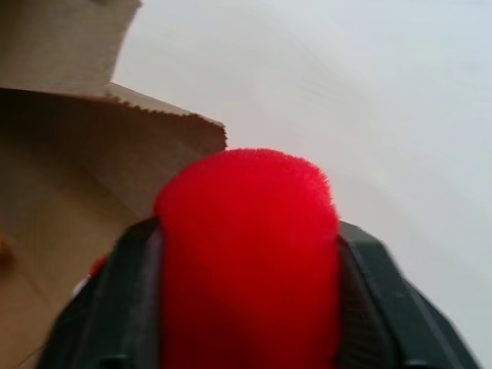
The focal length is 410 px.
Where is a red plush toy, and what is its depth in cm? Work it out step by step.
Position in the image: (249, 219)
Edge pixels: (161, 287), (337, 281)
Size in the image = √((337 − 161)² + (287 − 281)²) = 176 px
Real size ≈ 3.2 cm
Depth = focal length × real size / size in the image = 410 × 3.2 / 176 = 7.5 cm
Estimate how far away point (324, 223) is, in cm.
7.5
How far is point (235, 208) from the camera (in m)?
0.075
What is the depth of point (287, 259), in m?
0.070
